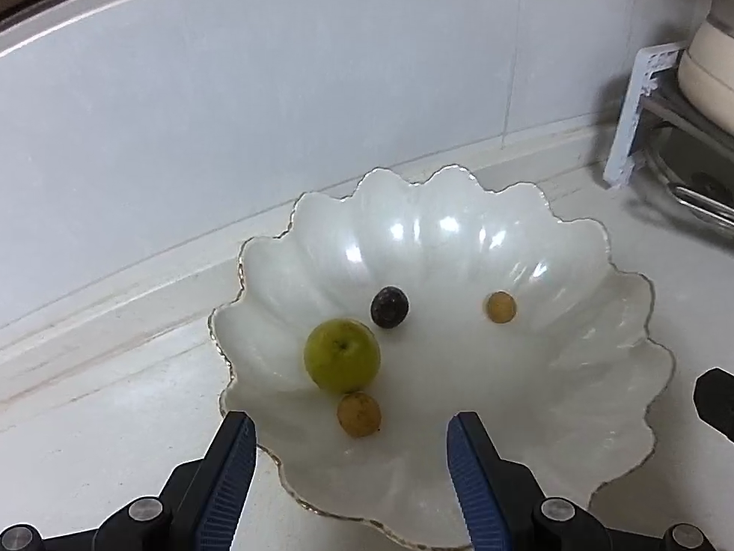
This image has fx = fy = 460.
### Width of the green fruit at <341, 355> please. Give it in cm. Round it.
That'd be about 5 centimetres.

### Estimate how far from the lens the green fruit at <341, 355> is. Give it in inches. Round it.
Roughly 11 inches.

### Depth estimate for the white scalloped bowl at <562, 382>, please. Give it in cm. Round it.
Approximately 29 centimetres.

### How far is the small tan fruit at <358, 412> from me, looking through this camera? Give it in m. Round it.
0.27 metres from the camera.

